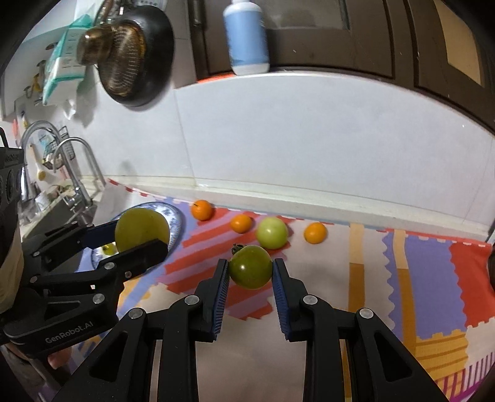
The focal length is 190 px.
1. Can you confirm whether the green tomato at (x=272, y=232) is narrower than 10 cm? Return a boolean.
true
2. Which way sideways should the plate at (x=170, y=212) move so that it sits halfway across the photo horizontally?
right
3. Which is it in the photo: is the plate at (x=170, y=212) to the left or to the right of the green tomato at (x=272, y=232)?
left
